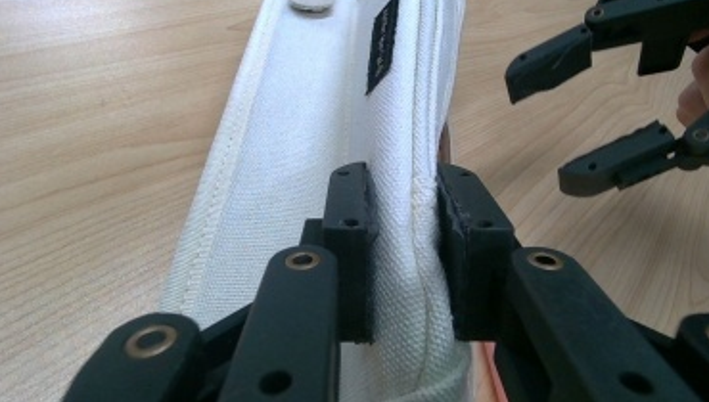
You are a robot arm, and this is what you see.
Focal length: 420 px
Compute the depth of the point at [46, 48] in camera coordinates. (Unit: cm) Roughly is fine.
20 centimetres
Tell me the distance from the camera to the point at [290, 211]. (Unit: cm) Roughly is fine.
18 centimetres
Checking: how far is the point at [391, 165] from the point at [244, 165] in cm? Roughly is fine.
10 centimetres
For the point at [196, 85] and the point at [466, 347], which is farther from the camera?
the point at [196, 85]
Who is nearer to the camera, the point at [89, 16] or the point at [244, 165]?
the point at [244, 165]
